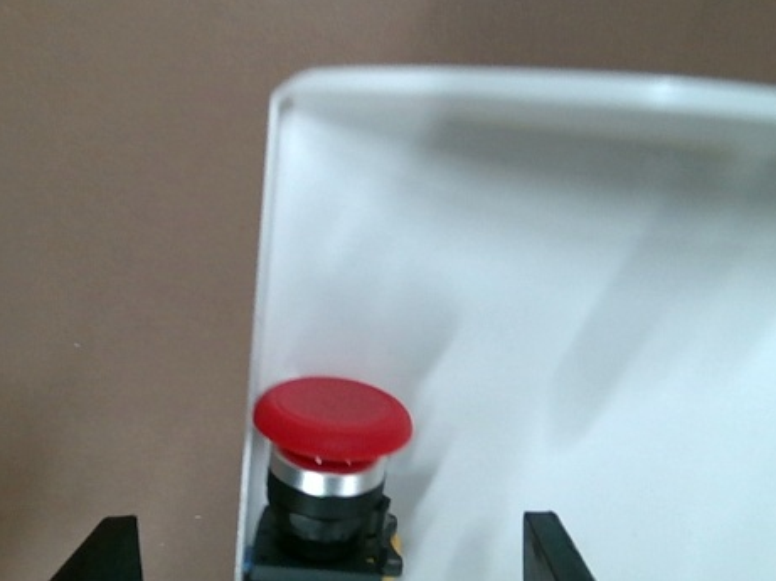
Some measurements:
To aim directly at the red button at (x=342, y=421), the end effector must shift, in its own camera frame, up.
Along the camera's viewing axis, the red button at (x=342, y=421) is fifteen centimetres out.
